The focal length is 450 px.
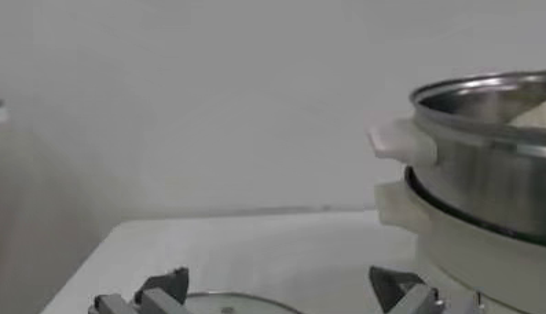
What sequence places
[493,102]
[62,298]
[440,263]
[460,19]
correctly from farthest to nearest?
[460,19] → [62,298] → [493,102] → [440,263]

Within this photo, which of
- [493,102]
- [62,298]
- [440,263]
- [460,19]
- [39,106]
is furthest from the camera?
[39,106]

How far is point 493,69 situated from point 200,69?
420 mm

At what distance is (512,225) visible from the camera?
29.0 centimetres

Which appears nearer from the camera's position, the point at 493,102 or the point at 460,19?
the point at 493,102

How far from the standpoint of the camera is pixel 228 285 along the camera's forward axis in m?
0.530

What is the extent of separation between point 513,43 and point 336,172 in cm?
30.5

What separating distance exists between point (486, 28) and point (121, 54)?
521 millimetres

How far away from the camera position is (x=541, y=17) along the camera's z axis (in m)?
0.628

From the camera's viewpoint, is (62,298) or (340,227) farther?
(340,227)

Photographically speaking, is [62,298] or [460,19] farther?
[460,19]

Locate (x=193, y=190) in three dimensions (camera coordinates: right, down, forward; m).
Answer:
(-0.130, 0.055, 0.725)

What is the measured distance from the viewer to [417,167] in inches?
14.49

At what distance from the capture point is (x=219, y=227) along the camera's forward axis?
0.682 meters

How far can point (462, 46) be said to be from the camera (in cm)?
64.3

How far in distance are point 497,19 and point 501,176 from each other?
0.428 metres

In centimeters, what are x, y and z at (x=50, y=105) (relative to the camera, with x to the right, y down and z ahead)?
(-34.9, -8.0, 69.5)

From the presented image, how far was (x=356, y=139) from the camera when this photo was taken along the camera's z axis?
689 millimetres

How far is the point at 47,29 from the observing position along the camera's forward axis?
66.3 cm

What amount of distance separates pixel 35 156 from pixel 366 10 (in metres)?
0.561

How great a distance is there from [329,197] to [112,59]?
39.3cm

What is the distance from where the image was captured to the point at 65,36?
0.665 m

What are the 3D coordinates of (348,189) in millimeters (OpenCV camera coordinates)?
(118, 51, 713)
